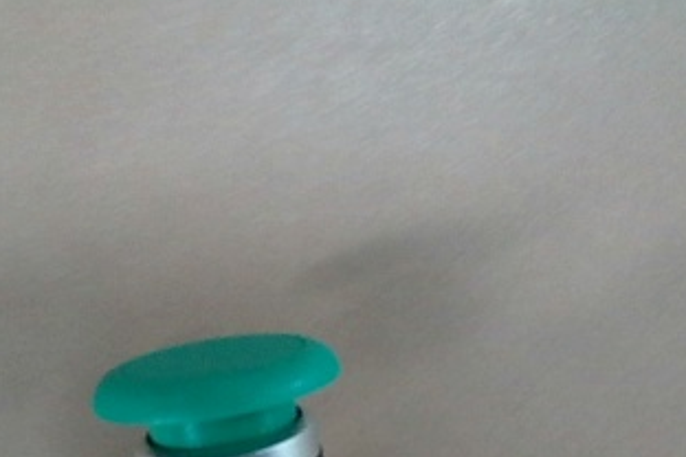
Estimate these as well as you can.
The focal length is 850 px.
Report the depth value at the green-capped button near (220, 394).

The green-capped button near (220, 394) sits about 12.6 centimeters away.

